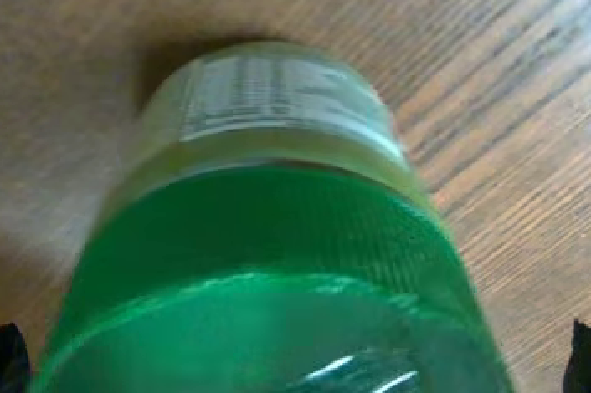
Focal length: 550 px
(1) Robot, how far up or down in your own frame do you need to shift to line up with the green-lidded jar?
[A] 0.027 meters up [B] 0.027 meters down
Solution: [A] 0.027 meters up
